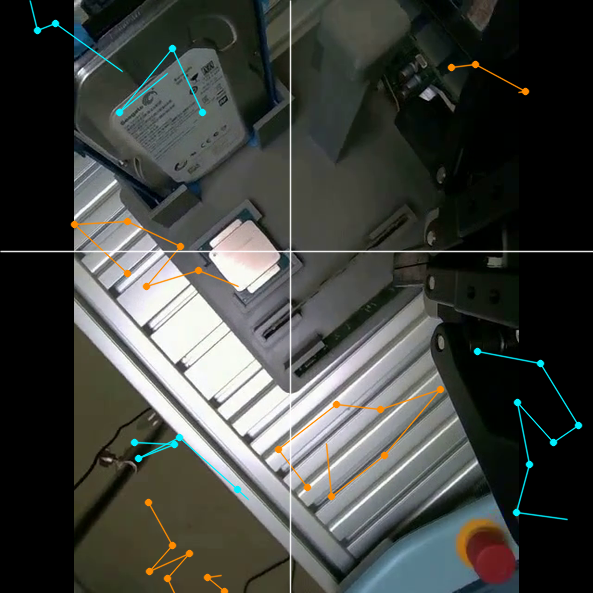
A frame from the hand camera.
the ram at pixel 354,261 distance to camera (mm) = 283
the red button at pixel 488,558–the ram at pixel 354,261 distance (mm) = 229
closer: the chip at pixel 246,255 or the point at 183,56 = point at 183,56
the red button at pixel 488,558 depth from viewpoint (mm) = 248
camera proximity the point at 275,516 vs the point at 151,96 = point at 151,96
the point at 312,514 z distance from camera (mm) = 302
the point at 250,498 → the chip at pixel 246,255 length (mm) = 198
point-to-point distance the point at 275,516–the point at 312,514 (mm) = 30
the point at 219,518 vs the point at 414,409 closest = point at 414,409
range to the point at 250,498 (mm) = 297
